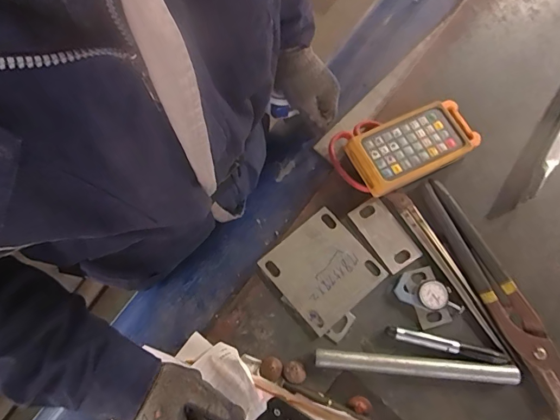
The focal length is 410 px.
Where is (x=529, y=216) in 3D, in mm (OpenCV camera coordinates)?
(347, 9, 595)

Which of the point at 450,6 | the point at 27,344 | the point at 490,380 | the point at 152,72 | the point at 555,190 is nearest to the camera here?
the point at 152,72

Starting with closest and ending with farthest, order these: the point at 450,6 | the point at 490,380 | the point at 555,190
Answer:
the point at 490,380, the point at 555,190, the point at 450,6

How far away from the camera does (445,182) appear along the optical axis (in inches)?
23.27

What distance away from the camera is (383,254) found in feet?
1.824

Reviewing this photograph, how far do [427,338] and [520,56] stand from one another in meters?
0.475

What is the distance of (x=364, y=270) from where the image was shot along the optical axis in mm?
549

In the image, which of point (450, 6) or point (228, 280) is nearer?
point (228, 280)

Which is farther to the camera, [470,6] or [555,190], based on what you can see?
[470,6]

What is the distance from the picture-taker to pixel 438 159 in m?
0.564

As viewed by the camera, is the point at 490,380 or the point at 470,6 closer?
the point at 490,380

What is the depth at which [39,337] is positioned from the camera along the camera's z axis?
35.1cm

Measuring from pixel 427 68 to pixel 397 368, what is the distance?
0.453 meters

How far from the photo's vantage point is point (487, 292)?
21.34 inches

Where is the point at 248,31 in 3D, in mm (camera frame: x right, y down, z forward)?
(-22, -121, 276)

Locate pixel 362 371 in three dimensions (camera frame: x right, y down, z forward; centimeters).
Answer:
(10.1, 20.1, 51.3)

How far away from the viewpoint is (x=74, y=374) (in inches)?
13.95

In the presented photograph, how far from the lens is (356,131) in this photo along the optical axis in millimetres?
598

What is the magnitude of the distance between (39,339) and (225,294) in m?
0.236

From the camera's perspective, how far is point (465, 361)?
20.03 inches

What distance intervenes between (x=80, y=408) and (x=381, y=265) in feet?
1.262

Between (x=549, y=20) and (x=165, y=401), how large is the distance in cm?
79.9

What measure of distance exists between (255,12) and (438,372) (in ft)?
1.476
